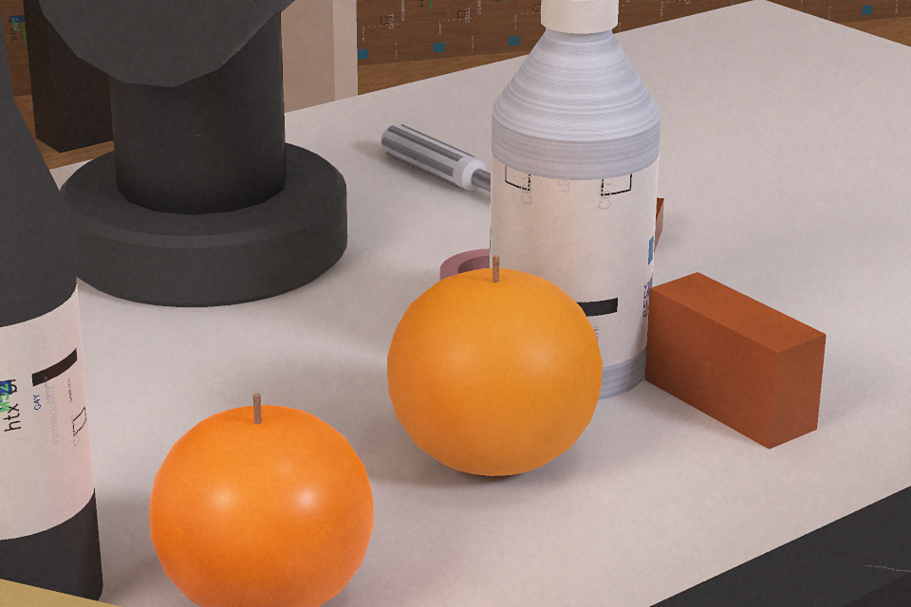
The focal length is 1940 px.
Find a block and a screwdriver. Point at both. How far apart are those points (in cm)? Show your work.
Block: pixel (734, 358), depth ≈ 75.9 cm
Screwdriver: pixel (436, 157), depth ≈ 100.2 cm
Difference across the image ≈ 15.4 cm
Depth difference = 100.2 - 75.9 = 24.3 cm
Total distance = √(difference across the image² + depth difference²) = √(15.4² + 24.3²) = 28.8 cm
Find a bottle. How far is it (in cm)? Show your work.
Location: (581, 179)
Edge pixels: (491, 197), (656, 201)
Size in pixels = √((656 - 491)² + (201 - 197)²) = 165 px
True size ≈ 6.6 cm
Depth = focal length · true size / size in pixels = 1940 · 6.6 / 165 = 77.6 cm
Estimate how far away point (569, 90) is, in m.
0.745
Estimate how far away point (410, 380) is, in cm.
70.8
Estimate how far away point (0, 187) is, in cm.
58.1
